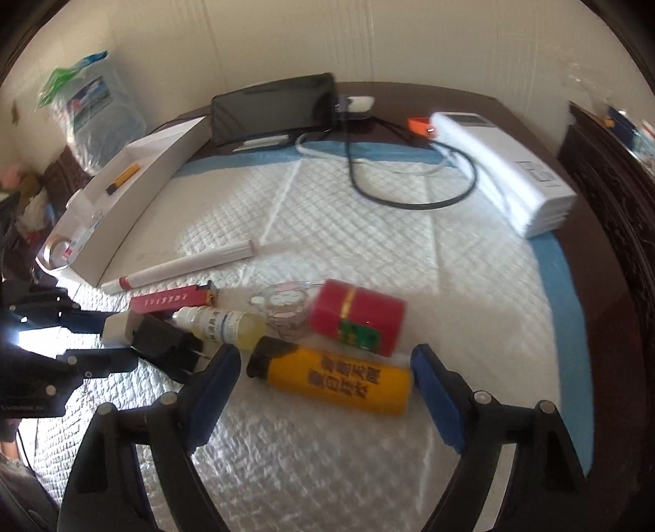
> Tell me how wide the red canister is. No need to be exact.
26 mm
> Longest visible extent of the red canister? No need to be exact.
39 mm
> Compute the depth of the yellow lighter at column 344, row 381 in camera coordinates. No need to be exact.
103 mm
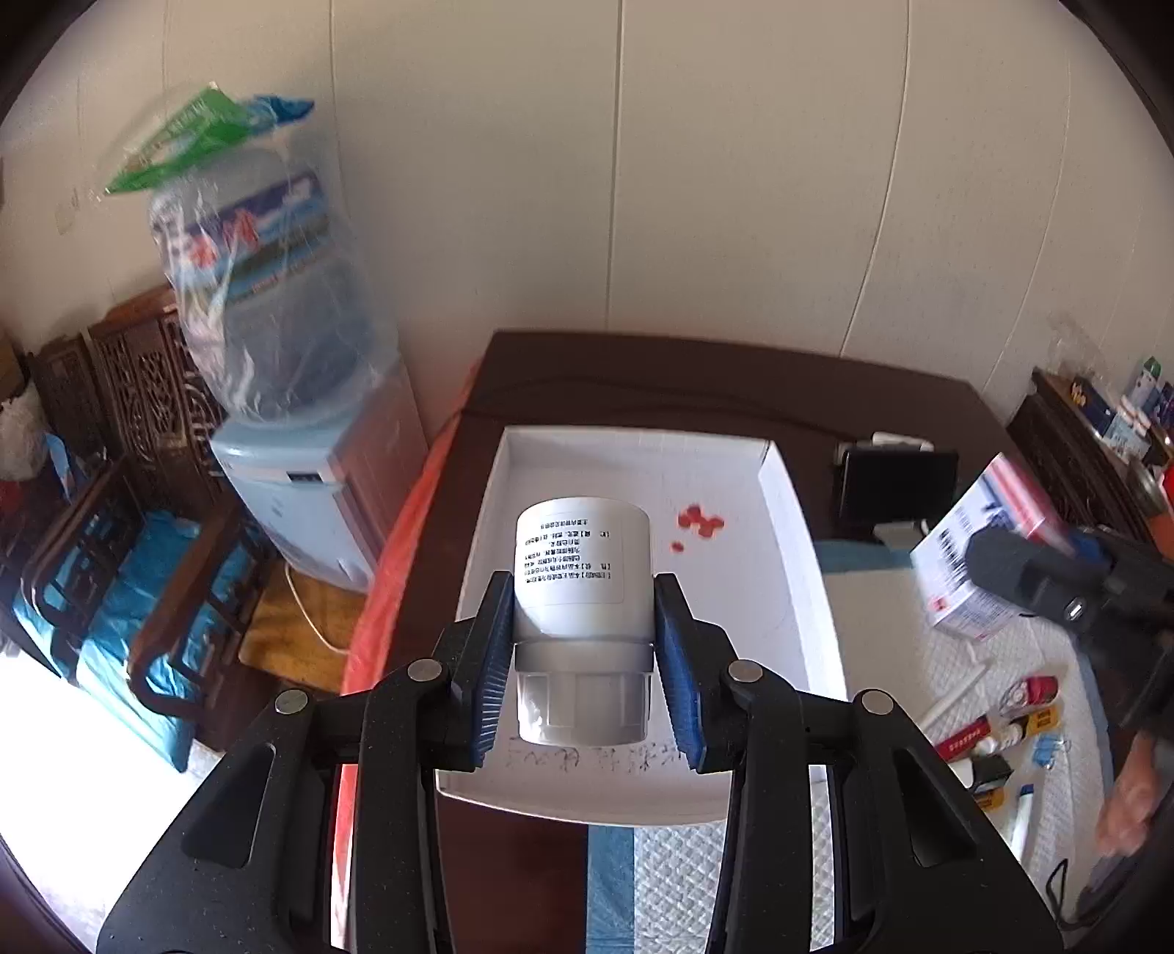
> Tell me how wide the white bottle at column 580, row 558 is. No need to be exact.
32 mm
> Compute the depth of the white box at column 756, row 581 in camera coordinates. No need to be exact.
333 mm
